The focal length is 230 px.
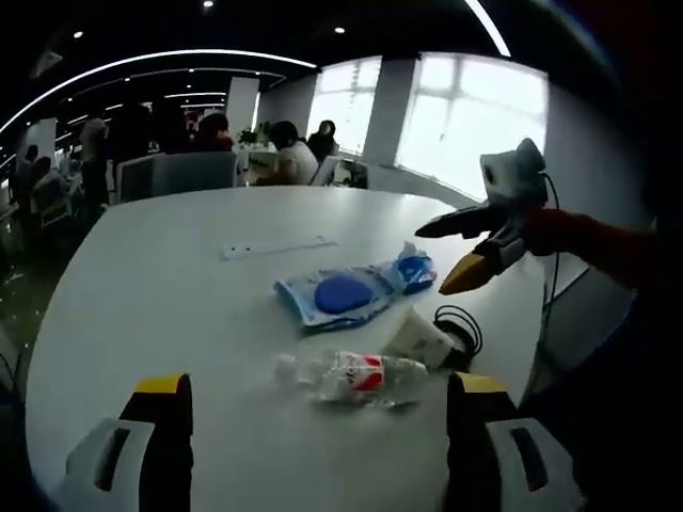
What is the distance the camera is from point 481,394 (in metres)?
0.066

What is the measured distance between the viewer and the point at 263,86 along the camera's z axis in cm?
442.5

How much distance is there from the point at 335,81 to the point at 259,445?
4747 mm

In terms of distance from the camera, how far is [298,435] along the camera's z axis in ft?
0.629

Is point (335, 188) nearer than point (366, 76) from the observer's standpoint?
Yes

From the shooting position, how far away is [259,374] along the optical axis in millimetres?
248

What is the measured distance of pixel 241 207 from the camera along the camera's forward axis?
689mm

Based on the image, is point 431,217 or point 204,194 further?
point 431,217

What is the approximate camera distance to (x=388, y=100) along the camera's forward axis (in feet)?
7.995

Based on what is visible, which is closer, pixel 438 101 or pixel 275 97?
pixel 438 101

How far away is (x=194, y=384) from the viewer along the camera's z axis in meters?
0.213

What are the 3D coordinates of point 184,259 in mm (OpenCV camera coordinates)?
(-321, -21, 414)

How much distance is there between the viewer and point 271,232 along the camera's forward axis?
56.6cm

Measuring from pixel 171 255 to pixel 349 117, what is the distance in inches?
149.41

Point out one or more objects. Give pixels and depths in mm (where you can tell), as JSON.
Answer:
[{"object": "small blue tissue pack", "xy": [414, 271], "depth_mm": 455}, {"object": "coiled black cable", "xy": [461, 331]}, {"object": "red label", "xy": [358, 376], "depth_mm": 218}, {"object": "white oval tabletop", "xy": [160, 277], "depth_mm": 354}]

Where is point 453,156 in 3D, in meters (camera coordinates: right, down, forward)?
(1.364, -1.281, 2.067)

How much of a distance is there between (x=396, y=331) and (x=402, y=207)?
760 mm

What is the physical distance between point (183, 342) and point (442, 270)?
56.3 cm
